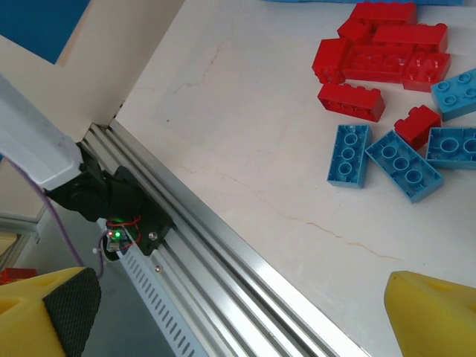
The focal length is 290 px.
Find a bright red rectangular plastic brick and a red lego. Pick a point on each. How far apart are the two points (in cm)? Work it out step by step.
Bright red rectangular plastic brick: pixel (427, 68), depth ≈ 27.8 cm
Red lego: pixel (358, 102), depth ≈ 29.8 cm
Offset in the image plane ≈ 6.5 cm
Depth offset = 29.8 − 27.8 = 2.0 cm
Total distance = √(offset in the image plane² + depth offset²) = √(6.5² + 2.0²) = 6.8 cm
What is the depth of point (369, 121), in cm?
31.6
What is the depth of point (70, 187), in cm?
38.0
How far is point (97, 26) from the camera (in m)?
0.613
